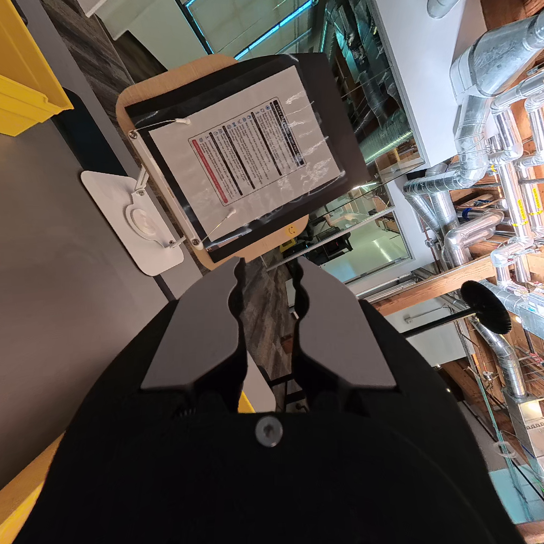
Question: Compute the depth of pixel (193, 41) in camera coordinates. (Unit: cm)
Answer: Maybe 352.1cm.

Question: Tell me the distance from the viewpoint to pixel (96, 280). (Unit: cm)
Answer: 35.6cm or so.

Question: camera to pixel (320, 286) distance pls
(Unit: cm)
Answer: Pixel (320, 286) sits about 10.1cm away.

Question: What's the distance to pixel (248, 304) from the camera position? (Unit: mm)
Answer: That's 2744mm.

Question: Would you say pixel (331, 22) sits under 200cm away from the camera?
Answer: no

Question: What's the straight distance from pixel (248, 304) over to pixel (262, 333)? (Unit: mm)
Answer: About 385mm apart.

